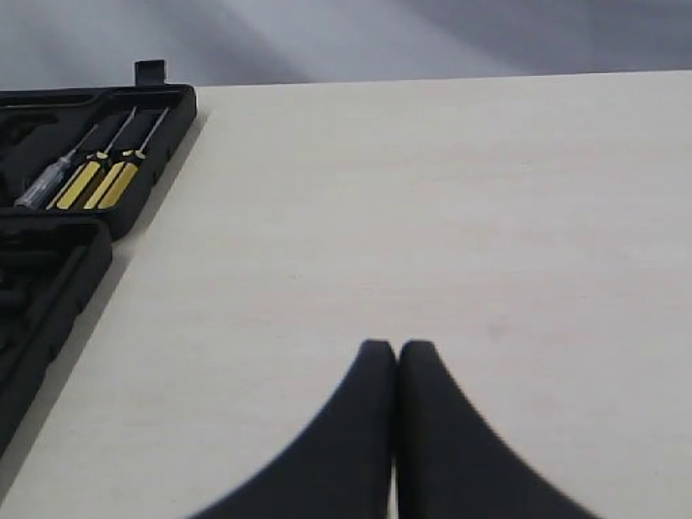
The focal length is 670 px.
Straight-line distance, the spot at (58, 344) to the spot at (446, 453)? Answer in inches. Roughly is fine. I'd say 14 in.
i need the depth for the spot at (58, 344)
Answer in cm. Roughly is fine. That's 38 cm.
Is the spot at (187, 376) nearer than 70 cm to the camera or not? Yes
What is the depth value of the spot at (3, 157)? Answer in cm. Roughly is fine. 55 cm, roughly.
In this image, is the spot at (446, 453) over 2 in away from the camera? Yes
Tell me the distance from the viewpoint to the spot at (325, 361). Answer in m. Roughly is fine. 0.37 m or so.
